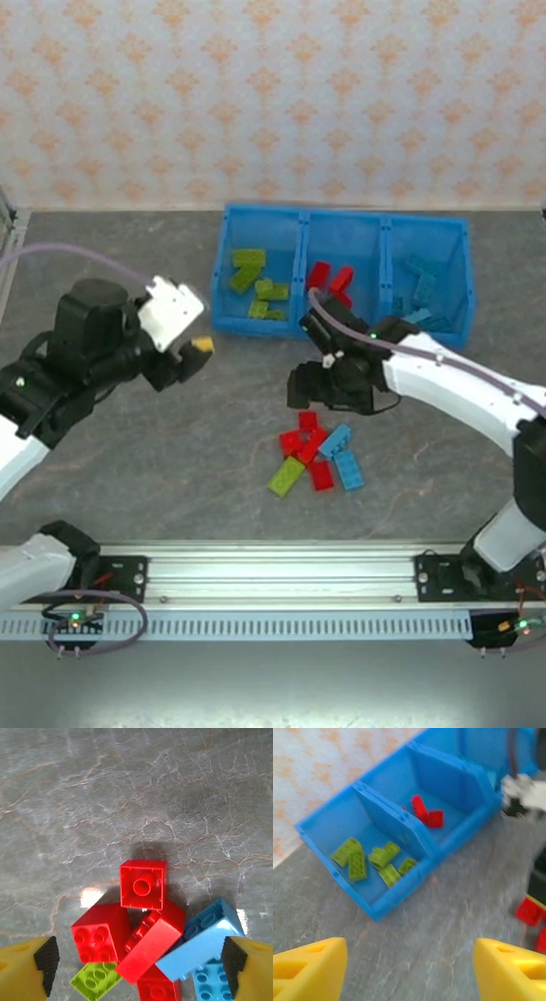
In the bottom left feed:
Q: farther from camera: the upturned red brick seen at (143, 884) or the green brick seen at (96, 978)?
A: the green brick
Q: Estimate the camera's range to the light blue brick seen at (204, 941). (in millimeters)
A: 147 mm
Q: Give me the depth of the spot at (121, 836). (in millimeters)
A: 177 mm
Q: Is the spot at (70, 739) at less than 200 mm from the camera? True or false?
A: true
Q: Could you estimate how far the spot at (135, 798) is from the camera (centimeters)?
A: 16.6 cm
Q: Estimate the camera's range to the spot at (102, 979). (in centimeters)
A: 20.4 cm
